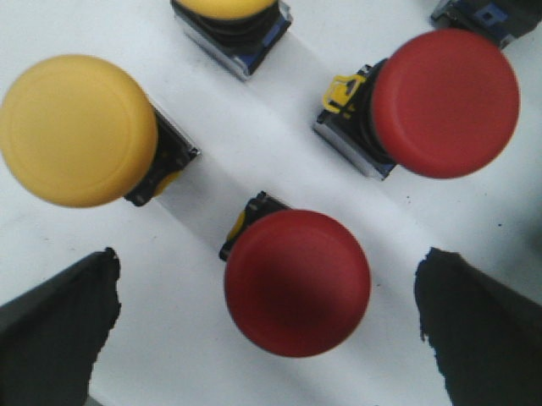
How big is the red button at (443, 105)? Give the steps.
True size ≈ 3.8 cm
Opposite edges: (392, 157), (499, 50)
Apparent size = √((499 - 392)² + (157 - 50)²) = 151 px
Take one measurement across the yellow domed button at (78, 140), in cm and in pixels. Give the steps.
True size ≈ 3.7 cm
Opposite edges: (78, 55), (78, 205)
Apparent size = 205 - 55 = 150 px
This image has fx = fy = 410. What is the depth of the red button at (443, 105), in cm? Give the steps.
Distance from the camera = focal length · true size / apparent size = 410 · 3.8 / 151 = 10.3 cm
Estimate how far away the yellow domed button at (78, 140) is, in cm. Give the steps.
Distance from the camera = focal length · true size / apparent size = 410 · 3.7 / 150 = 10.1 cm
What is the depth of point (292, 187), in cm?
17.9
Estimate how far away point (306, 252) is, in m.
0.11
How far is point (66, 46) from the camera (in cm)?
17.3
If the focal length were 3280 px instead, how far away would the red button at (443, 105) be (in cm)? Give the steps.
Distance from the camera = focal length · true size / apparent size = 3280 · 3.8 / 151 = 82.5 cm
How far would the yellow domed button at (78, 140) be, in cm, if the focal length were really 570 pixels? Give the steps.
Distance from the camera = focal length · true size / apparent size = 570 · 3.7 / 150 = 14.1 cm
